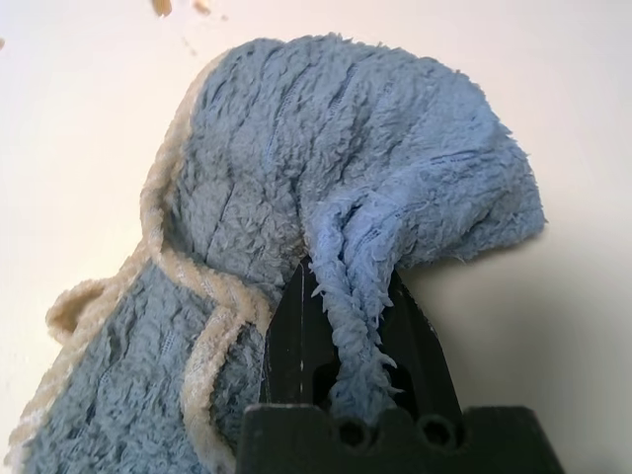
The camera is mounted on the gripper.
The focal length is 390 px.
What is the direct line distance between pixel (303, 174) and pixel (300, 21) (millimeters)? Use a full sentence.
The actual distance between pixel (303, 174) and pixel (300, 21) is close to 87 millimetres.

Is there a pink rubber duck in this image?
No

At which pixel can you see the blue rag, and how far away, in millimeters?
(415, 127), 100 millimetres

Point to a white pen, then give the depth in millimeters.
I'd need a view that shows the white pen, and this one doesn't.

